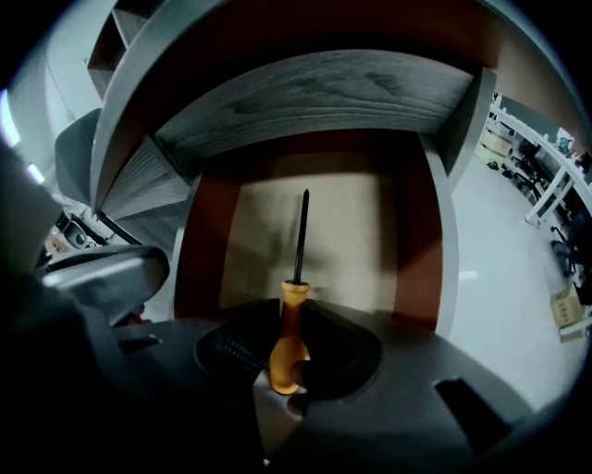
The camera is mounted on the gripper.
The drawer near <199, 251>: more than 0.05 m from the lens or not? Return a boolean. Answer: true
Find the distance between the drawer near <199, 251> and the screwdriver near <294, 316>. No need to be exact. Answer: 0.10 m
From this vantage point, how far off is the screwdriver near <294, 316>? No need to be exact. Answer: 0.10 m
How far from the camera would you say the spot at pixel <304, 140> is? No need to be exact. Answer: 0.13 m
Depth of the spot at pixel <314, 235> from the viewer? No need to be exact. Answer: 0.13 m
